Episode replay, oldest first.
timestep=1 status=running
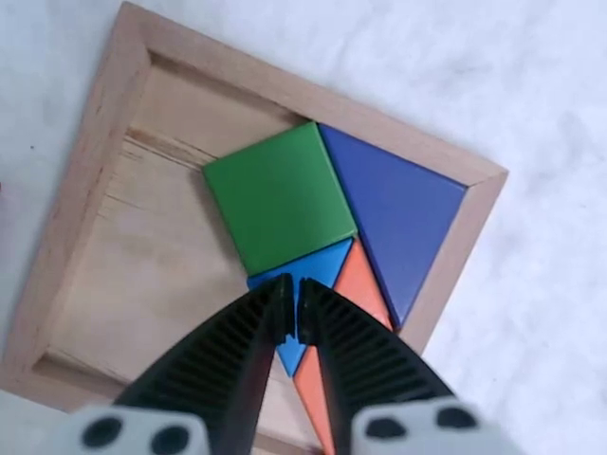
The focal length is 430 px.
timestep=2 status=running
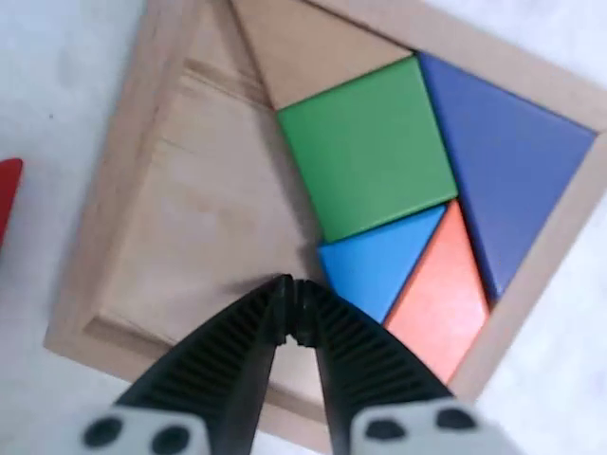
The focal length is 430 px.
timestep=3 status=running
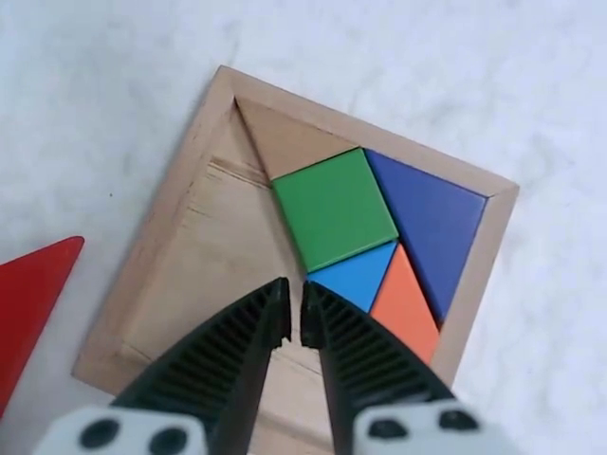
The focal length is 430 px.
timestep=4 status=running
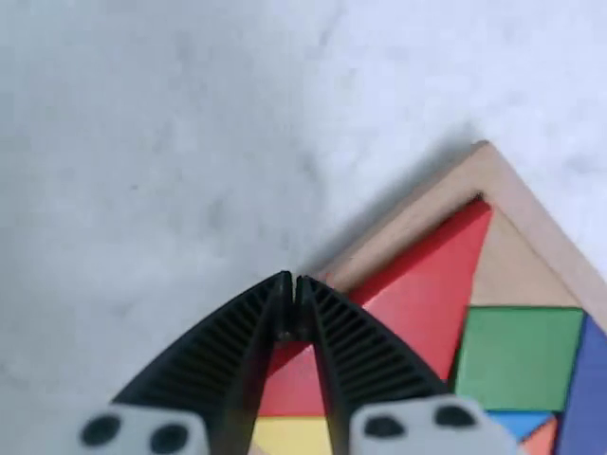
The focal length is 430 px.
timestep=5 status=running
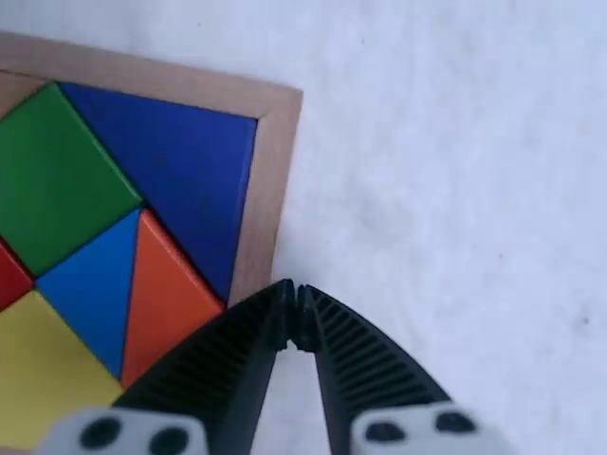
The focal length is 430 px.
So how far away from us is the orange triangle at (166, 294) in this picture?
0.119 m
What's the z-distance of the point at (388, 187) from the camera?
0.118 m
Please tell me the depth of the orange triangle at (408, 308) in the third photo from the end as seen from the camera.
0.141 m
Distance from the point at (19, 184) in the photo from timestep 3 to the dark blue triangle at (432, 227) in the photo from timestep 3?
0.147 m
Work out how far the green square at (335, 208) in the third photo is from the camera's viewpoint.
0.146 m
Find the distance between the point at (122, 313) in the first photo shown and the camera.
0.134 m
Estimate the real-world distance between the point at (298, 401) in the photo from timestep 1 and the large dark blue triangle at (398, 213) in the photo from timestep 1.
0.069 m
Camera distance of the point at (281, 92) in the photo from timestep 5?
0.110 m
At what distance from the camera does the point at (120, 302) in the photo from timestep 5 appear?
0.119 m
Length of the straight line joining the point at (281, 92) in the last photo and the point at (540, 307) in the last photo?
0.093 m
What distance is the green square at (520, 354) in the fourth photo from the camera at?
0.136 m
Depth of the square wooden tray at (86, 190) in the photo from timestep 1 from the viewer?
0.125 m
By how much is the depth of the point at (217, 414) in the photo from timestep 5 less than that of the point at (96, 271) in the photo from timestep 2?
0.037 m
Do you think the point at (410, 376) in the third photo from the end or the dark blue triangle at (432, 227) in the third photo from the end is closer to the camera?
the point at (410, 376) in the third photo from the end
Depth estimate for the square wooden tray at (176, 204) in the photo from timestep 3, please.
0.150 m
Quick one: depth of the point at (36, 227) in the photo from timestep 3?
0.152 m
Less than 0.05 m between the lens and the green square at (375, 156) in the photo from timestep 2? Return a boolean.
false
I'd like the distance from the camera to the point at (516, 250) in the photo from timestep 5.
0.117 m
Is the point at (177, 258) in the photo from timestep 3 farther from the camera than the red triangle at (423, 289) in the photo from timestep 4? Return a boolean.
true
